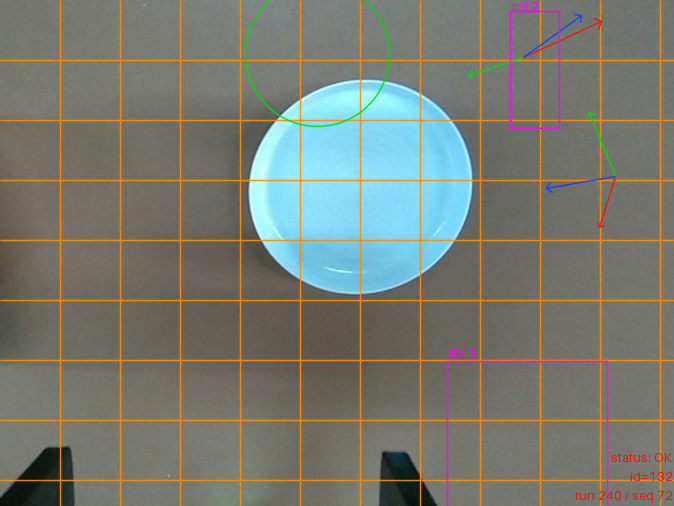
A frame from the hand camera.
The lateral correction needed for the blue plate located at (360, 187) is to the right.
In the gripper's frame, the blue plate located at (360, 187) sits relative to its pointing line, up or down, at 98 mm up.
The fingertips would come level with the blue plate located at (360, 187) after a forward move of 300 mm.
